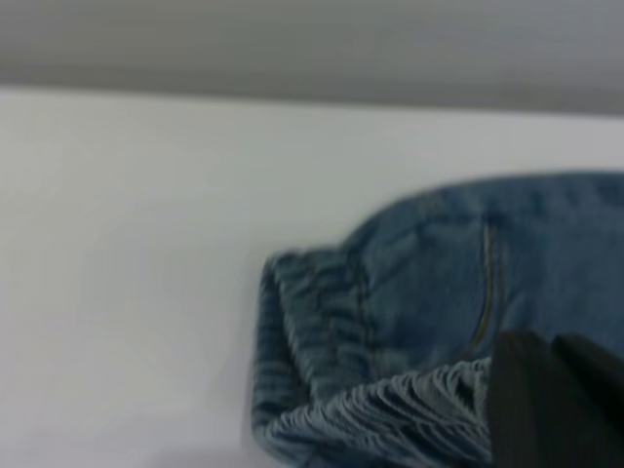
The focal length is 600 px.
Q1. In this picture, how far from the camera is the point at (96, 389)?
A1. 30.9 centimeters

Q2. Find the depth of the point at (310, 176).
A2. 36.0 centimeters

Q3. what depth is the point at (127, 387) at
A3. 31.1 centimeters

Q4. Which one is more in the foreground, the point at (67, 270) or the point at (545, 121)?
A4. the point at (67, 270)

Q5. Quick one: depth of the point at (248, 222)?
A5. 34.8 centimeters

Q6. What depth would a depth sensor at the camera report for the point at (3, 368)?
A6. 30.8 centimeters

